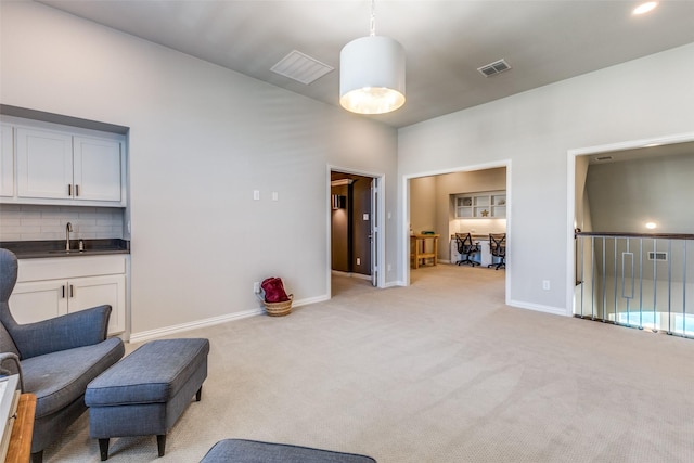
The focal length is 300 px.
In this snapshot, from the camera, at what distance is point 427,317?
3738 mm

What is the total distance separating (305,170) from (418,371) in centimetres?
297

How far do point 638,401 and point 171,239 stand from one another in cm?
403

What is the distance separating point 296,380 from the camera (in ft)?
7.38

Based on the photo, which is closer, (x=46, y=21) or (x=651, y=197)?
(x=46, y=21)

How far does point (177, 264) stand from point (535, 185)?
4.51 m

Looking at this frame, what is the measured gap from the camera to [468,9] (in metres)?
2.54

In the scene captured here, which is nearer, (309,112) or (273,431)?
(273,431)

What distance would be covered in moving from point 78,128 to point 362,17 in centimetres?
286

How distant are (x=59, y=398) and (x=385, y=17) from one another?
11.0 ft

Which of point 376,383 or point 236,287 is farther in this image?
point 236,287

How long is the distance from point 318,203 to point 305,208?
24 centimetres

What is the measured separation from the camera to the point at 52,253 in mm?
2615

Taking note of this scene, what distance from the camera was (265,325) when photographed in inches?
135

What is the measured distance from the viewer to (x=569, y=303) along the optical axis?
377 cm

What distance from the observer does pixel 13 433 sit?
35.4 inches

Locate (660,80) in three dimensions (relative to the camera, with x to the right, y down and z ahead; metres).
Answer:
(3.29, -1.58, 3.19)

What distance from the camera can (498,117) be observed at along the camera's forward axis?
4426 mm

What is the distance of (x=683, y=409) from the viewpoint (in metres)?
1.86

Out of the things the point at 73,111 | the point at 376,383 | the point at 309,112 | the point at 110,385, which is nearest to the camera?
the point at 110,385

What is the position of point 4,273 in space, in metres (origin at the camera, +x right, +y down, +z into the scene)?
(-2.02, 0.25, 1.80)

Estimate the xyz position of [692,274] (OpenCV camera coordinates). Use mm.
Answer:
(6605, 830, 5820)

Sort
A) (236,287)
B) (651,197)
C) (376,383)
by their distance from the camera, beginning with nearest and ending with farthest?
1. (376,383)
2. (236,287)
3. (651,197)
